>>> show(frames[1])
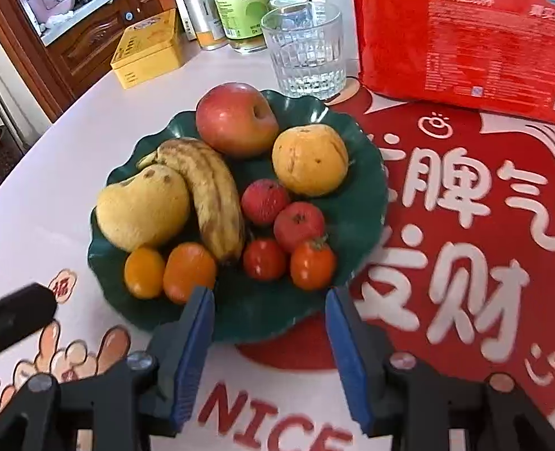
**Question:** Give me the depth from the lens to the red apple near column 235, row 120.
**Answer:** Approximately 0.258 meters

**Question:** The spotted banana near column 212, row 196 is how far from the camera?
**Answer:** Approximately 0.236 meters

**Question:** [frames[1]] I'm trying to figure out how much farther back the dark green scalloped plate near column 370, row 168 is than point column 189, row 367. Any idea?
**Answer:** Approximately 0.159 meters

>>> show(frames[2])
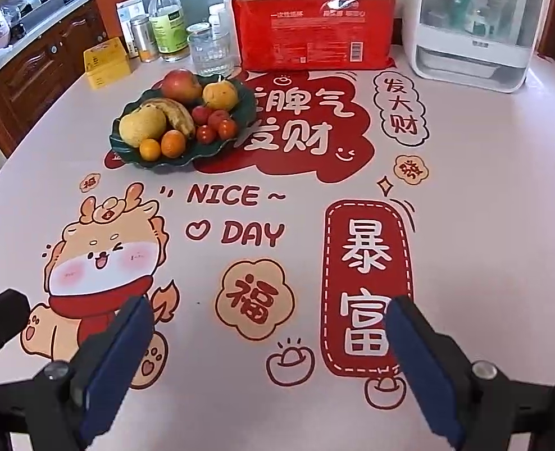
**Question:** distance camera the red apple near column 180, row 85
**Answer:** Approximately 0.513 meters

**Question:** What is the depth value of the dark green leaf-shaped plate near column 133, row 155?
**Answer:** Approximately 0.467 meters

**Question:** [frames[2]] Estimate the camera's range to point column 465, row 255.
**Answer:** Approximately 0.354 meters

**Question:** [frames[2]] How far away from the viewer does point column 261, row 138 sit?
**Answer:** Approximately 0.496 meters

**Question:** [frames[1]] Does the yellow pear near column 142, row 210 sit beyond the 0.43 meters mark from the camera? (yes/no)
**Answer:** No

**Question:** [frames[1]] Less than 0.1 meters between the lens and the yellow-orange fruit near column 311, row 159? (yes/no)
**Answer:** No

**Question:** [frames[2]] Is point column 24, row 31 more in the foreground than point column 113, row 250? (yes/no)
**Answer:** No

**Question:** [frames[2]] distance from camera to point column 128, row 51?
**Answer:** Approximately 0.720 meters

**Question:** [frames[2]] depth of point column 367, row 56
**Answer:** Approximately 0.571 meters

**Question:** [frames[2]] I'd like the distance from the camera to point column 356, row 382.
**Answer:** Approximately 0.289 meters

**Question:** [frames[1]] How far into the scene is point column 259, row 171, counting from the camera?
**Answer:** Approximately 0.284 meters

